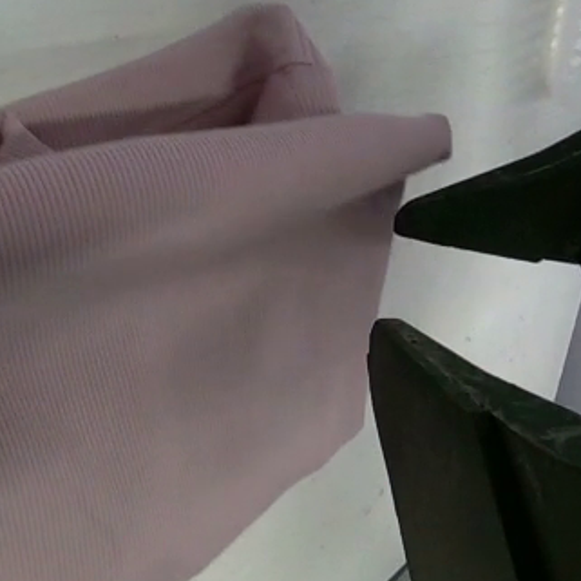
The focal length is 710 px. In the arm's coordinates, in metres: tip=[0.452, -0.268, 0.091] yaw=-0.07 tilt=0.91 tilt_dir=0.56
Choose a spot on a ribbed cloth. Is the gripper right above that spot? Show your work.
Ribbed cloth: pixel (160, 232)
Going straight down, the gripper lands at: (69, 282)
Offset right in the picture ≈ 0.022 m
Offset up in the picture ≈ 0.009 m
Picture right, in the arm's axes = (cos(yaw), sin(yaw)) = (cos(-0.07), sin(-0.07)) = (0.998, -0.070)
Picture up, in the arm's axes = (-sin(yaw), cos(yaw)) = (0.070, 0.998)
Move = offset right × picture right + offset up × picture up = 0.022 × (0.998, -0.070) + 0.009 × (0.070, 0.998) = (0.023, 0.007) m
New position = tip + move = (0.452, -0.268) + (0.023, 0.007) = (0.475, -0.261) m
Length of the move = √(0.023² + 0.007²) = 0.024 m
Lined up (within 0.02 m)? 0.024 ≥ 0.02, so no
